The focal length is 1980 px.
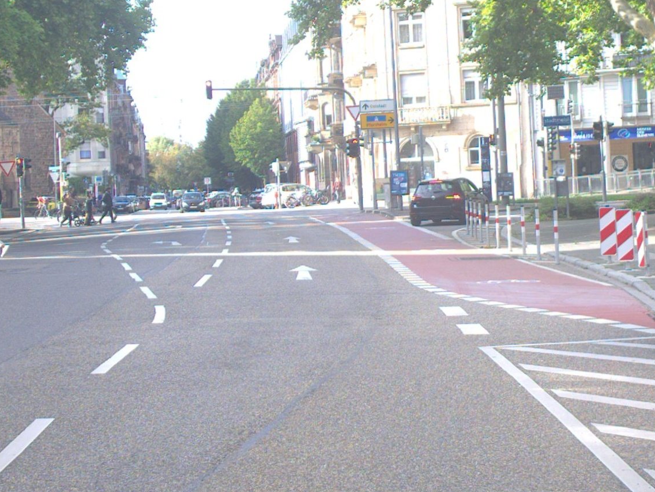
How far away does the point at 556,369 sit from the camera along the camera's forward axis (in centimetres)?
1556

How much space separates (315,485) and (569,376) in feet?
18.2

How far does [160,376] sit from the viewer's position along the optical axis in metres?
15.4

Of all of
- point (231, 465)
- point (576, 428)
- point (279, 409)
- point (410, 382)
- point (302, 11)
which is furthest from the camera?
point (302, 11)

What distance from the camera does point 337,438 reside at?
11.6m

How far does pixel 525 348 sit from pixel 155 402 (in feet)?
15.8

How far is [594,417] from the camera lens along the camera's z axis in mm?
12531

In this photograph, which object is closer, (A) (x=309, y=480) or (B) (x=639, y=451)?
(A) (x=309, y=480)

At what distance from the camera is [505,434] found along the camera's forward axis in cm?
1163

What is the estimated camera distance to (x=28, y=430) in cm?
1220

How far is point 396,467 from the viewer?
10.4m

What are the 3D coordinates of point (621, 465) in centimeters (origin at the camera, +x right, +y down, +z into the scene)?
(154, 114, 1038)

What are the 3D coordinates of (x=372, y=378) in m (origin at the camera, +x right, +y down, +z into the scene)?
(0.34, 0.99, 14.96)

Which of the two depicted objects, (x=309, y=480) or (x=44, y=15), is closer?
(x=309, y=480)

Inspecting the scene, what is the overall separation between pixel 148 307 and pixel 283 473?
45.9 ft

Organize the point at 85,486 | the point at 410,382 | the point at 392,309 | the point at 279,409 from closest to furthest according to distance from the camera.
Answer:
the point at 85,486
the point at 279,409
the point at 410,382
the point at 392,309

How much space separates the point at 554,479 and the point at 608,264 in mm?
21940

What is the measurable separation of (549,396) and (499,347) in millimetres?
3797

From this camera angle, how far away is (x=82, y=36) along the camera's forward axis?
250 ft

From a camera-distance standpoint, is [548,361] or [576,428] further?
[548,361]

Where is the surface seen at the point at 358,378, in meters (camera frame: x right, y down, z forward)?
(0.24, 0.99, 14.97)

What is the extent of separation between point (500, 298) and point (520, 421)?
1242 centimetres

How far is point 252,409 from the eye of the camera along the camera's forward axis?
12999 millimetres
